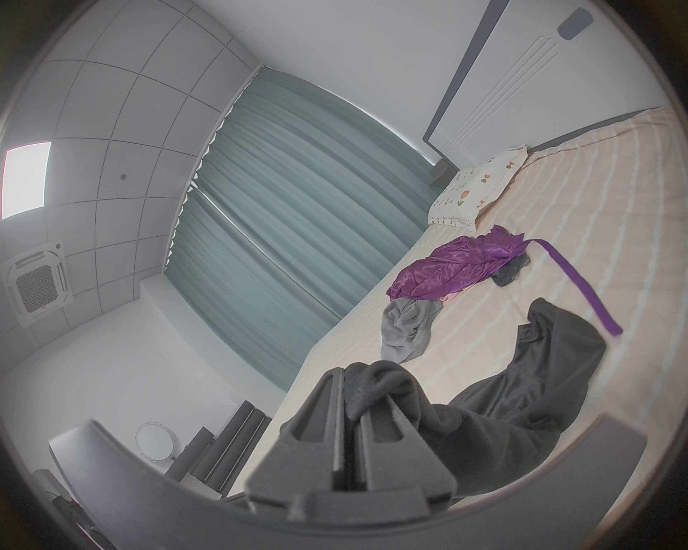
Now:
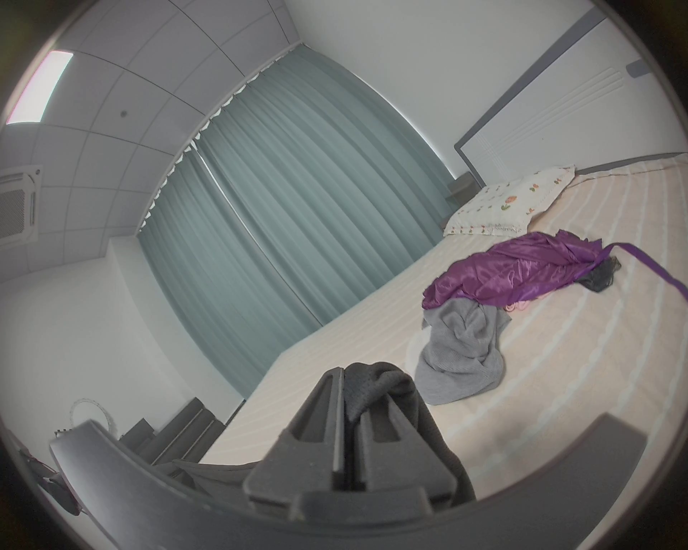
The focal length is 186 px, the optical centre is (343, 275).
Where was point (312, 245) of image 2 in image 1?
[319, 253]
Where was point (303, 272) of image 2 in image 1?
[316, 277]
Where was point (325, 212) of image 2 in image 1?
[323, 223]
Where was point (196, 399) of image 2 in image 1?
[246, 401]
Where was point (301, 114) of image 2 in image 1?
[282, 138]
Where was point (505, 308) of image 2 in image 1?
[440, 299]
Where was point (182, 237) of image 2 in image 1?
[207, 267]
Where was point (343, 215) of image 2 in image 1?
[339, 222]
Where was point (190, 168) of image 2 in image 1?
[196, 205]
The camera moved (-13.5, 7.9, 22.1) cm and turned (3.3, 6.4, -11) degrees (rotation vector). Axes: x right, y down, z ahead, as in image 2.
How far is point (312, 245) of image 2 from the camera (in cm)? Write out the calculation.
Match in image 1: (319, 253)
Lens distortion: small
Corrected for the turn = (319, 253) rotated by (-3.3, -6.4, 11) degrees = (302, 257)
Disparity in y = 257 − 245 = 12 px
Pixels from centre = 257 − 275 = -18 px
Depth = (focal length × move down − pixels from centre × move ahead) / disparity = (186 × 7.9 − (-18) × 22.1) / 12 = (1469.4 − (-397.8)) / 12 = 1867.2 / 12 = 155.6 cm
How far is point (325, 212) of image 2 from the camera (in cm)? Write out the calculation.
Match in image 1: (323, 223)
Lens distortion: small
Corrected for the turn = (323, 223) rotated by (-3.3, -6.4, 11) degrees = (312, 229)
Disparity in y = 229 − 212 = 17 px
Pixels from centre = 229 − 275 = -46 px
Depth = (focal length × move down − pixels from centre × move ahead) / disparity = (186 × 7.9 − (-46) × 22.1) / 17 = (1469.4 − (-1016.6)) / 17 = 2486 / 17 = 146.2 cm
